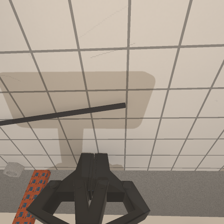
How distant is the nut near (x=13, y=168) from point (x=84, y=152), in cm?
Close to 6.2 cm.
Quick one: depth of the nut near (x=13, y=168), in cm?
12.2 cm.
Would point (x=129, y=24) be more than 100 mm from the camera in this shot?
nope
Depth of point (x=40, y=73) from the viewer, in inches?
Somewhere near 2.7 in.
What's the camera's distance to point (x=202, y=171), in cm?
The camera is 208.4 cm from point (x=202, y=171).
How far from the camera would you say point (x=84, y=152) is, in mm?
113 mm or so.
